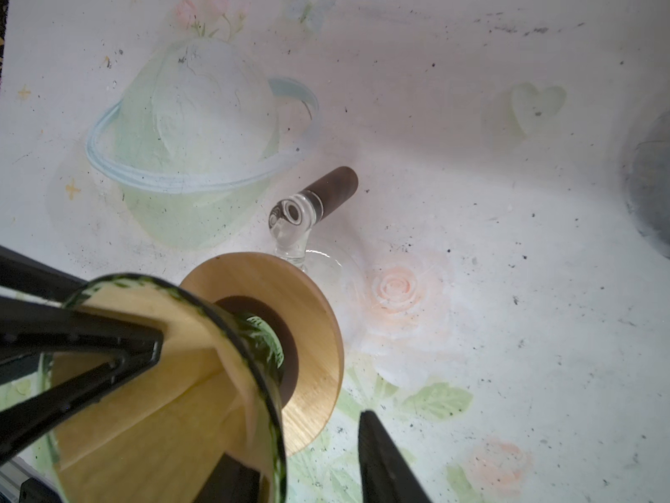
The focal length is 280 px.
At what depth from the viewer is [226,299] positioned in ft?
0.446

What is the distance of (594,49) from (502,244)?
0.433ft

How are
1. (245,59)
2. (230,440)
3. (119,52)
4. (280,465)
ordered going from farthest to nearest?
(119,52), (245,59), (230,440), (280,465)

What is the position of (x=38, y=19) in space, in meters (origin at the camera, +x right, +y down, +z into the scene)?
(-0.351, -0.258, 0.319)

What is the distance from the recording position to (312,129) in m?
0.253

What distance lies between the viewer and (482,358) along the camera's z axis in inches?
9.00

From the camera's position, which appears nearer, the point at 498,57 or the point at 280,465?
the point at 280,465

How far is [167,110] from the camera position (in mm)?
284

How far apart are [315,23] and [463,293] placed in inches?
9.68

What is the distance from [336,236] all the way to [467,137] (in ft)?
0.402

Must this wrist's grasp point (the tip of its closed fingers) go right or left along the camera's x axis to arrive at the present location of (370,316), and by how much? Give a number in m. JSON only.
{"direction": "right", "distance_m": 0.039}

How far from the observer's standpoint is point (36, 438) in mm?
76

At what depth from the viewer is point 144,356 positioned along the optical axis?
0.101m

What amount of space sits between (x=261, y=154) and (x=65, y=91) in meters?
0.266

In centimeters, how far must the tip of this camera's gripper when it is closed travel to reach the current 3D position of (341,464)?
20.7

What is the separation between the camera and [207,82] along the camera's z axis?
0.899 feet

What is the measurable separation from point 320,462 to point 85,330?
248 mm

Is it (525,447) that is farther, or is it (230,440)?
(525,447)

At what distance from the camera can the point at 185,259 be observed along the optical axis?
0.282 meters

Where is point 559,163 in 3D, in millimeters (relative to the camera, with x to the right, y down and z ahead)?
(158, -58, 217)

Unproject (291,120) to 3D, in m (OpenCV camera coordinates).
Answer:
(-0.041, -0.109, 0.257)

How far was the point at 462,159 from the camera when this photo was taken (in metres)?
0.230

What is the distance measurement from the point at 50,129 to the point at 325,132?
0.344m

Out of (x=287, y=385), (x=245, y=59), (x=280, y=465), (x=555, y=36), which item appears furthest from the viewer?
(x=245, y=59)

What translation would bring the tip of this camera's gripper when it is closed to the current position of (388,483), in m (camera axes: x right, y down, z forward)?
(0.021, -0.006, -0.029)

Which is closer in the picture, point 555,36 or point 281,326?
point 281,326

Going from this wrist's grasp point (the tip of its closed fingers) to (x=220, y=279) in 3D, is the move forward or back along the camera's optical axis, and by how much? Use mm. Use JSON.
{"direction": "forward", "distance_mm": 45}
